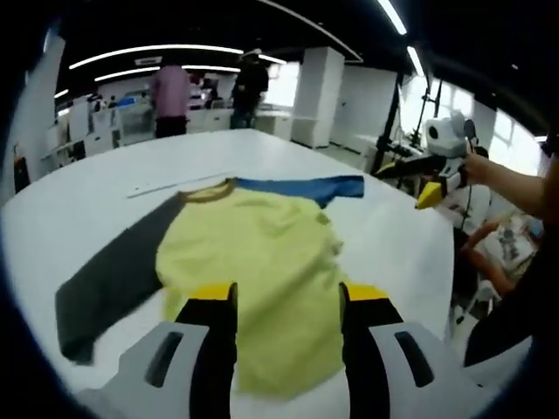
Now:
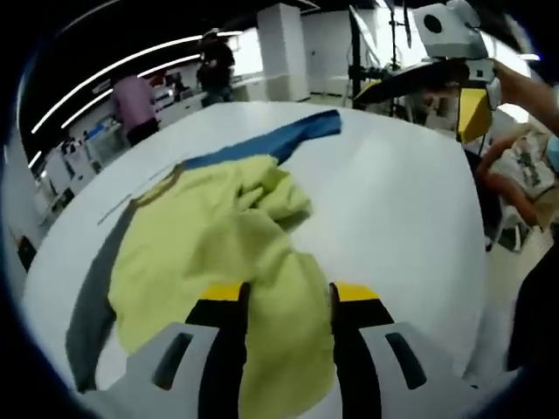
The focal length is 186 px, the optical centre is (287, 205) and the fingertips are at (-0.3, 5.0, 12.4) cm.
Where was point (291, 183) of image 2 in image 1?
[332, 228]
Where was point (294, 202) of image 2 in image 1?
[336, 242]
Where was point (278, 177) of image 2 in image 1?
[324, 221]
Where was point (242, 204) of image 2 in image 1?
[300, 235]
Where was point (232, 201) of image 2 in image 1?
[292, 229]
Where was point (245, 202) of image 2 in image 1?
[302, 234]
